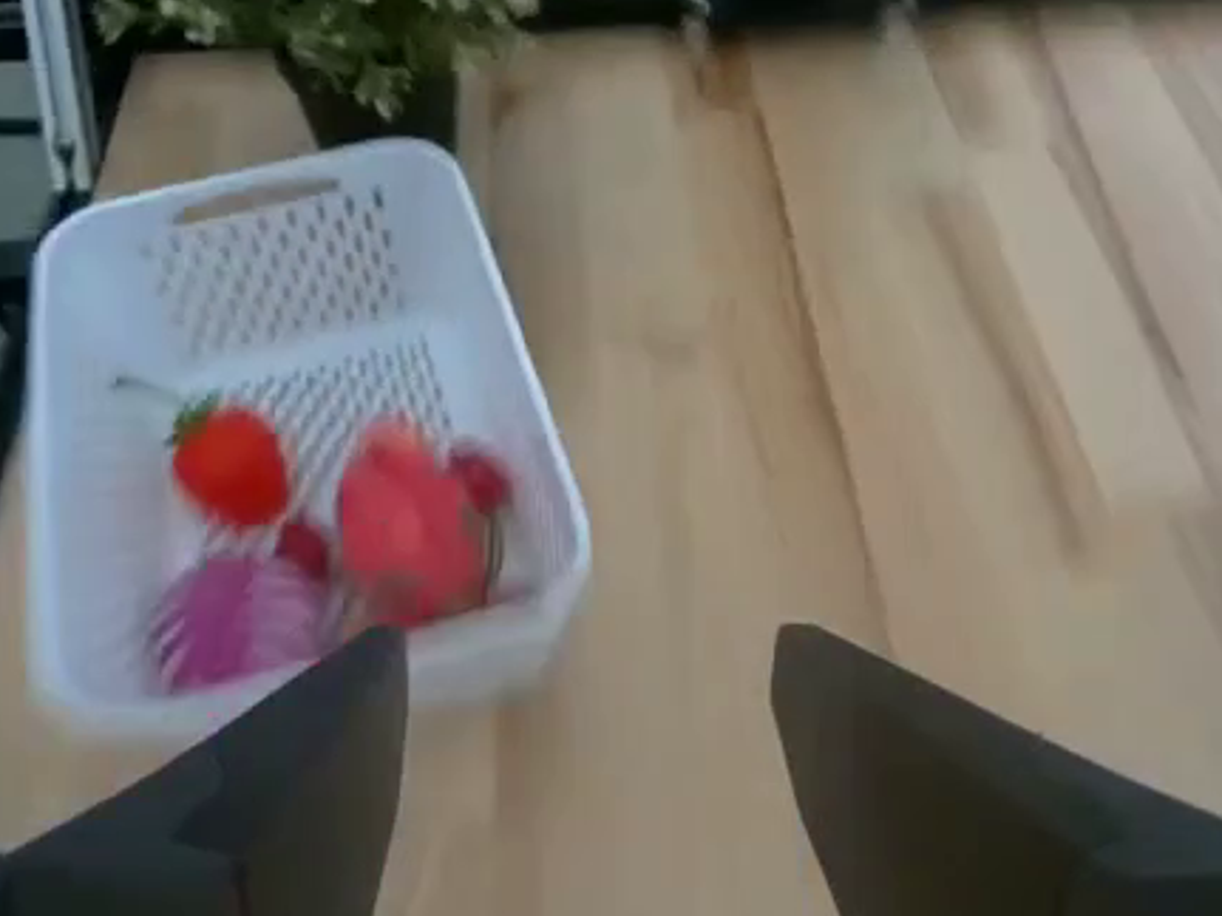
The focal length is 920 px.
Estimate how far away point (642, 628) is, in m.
0.325
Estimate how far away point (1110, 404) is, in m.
0.369
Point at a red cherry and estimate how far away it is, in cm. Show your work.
Pixel: (483, 477)
Opposite edges: (459, 447), (503, 507)
Size in the image = sqrt((503 - 459)**2 + (507 - 447)**2) = 74 px
True size ~ 2.8 cm
Distance from the camera = focal length * true size / size in the image = 920 * 2.8 / 74 = 34.8 cm
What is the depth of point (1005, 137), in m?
0.452
